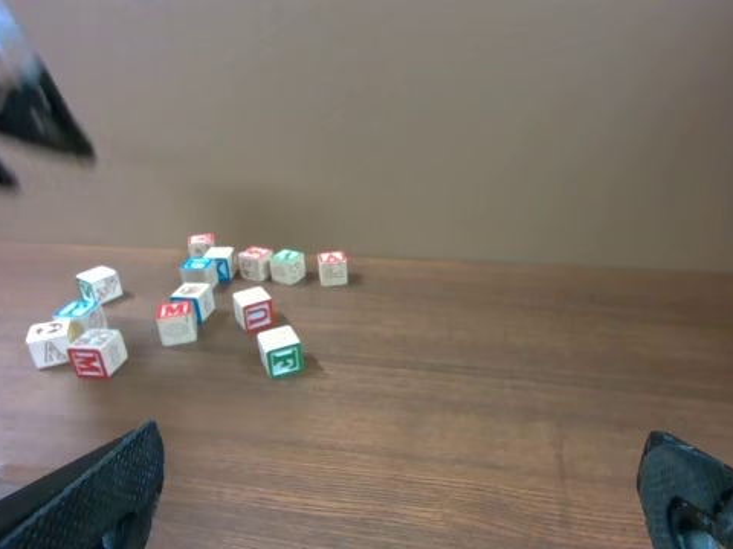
Q1. How far must the fingertips go to be at the football cube seen at (55, 334)? Answer in metres.
A1. About 0.439 m

Q2. What's the approach-axis offset to the cat cube seen at (281, 356) from the fingertips? Answer in metres.
A2. About 0.272 m

Q3. Camera view: the cat cube seen at (281, 356) left or right of the gripper?
A3. Left

